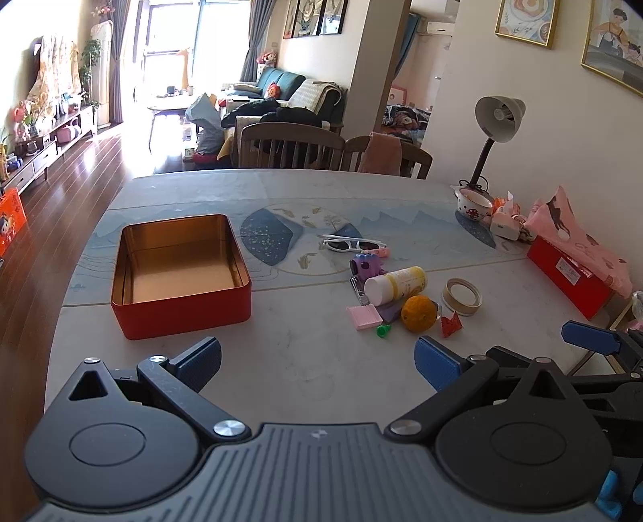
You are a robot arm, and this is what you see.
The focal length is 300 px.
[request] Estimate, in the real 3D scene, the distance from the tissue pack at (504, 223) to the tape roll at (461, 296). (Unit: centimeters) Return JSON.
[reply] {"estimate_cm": 41.0}
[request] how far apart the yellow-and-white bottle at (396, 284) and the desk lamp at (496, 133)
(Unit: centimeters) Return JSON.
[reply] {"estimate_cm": 62.8}
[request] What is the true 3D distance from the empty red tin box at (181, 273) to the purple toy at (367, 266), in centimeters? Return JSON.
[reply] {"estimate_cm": 29.5}
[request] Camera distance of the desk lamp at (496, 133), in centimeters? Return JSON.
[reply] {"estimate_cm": 69.6}
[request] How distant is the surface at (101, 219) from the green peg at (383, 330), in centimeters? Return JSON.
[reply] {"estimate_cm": 58.8}
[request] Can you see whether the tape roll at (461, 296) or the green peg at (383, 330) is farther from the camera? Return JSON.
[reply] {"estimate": "tape roll"}
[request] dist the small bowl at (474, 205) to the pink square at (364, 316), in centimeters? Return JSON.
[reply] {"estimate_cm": 56.1}
